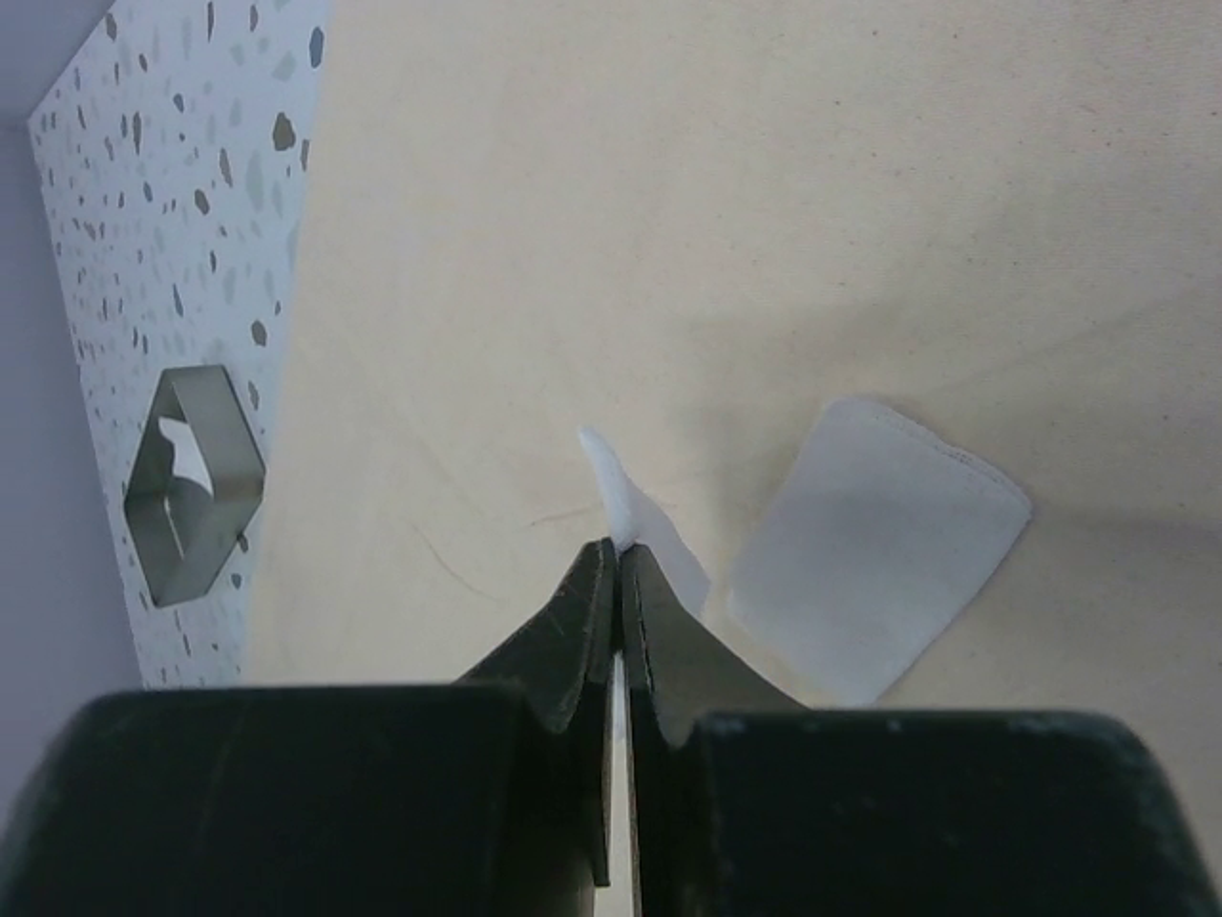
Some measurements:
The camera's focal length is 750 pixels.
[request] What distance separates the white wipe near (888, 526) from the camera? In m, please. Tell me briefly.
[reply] About 0.170 metres from the camera.
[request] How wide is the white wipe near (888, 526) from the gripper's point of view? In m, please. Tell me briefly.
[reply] About 0.049 metres across.
